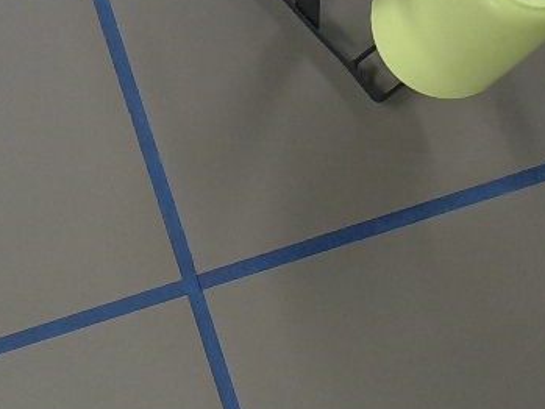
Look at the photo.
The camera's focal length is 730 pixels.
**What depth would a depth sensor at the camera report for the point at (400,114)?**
approx. 43.8cm

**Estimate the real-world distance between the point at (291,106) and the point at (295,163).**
approx. 3.4cm

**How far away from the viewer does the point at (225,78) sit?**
approx. 44.4cm

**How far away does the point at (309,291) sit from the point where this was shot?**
approx. 43.5cm

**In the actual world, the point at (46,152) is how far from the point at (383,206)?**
approx. 21.0cm

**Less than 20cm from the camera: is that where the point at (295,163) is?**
no

